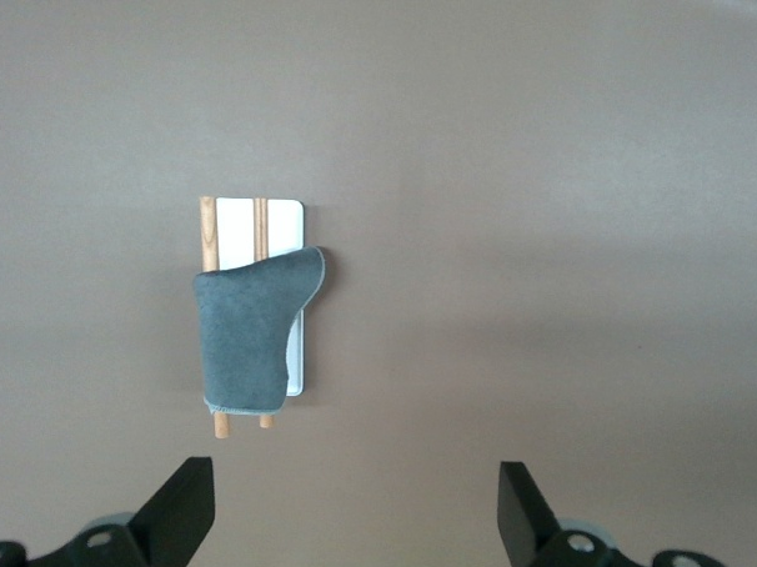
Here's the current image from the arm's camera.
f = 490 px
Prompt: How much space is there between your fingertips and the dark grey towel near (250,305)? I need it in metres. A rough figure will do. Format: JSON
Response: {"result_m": 0.33}

